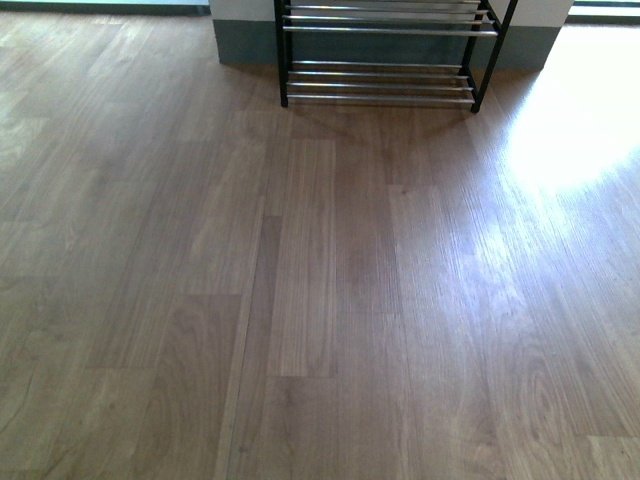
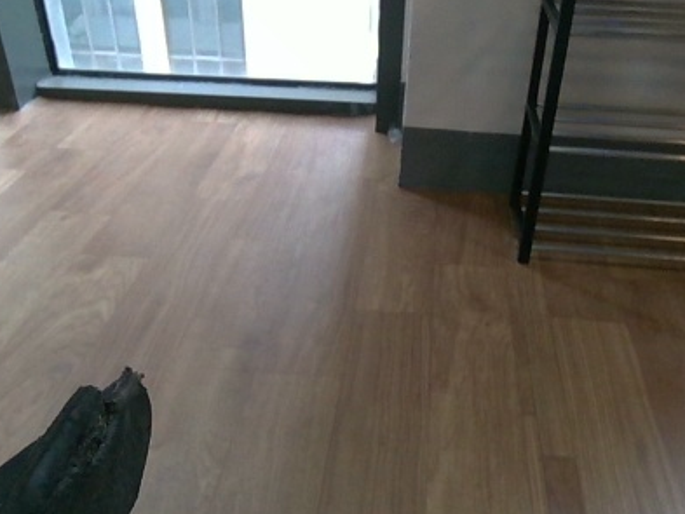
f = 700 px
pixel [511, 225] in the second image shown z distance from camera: 112cm
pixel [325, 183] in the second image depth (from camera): 126cm
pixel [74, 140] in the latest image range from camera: 145cm
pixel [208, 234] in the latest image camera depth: 112cm
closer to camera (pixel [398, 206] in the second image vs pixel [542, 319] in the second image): pixel [542, 319] in the second image
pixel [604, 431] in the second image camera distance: 76cm
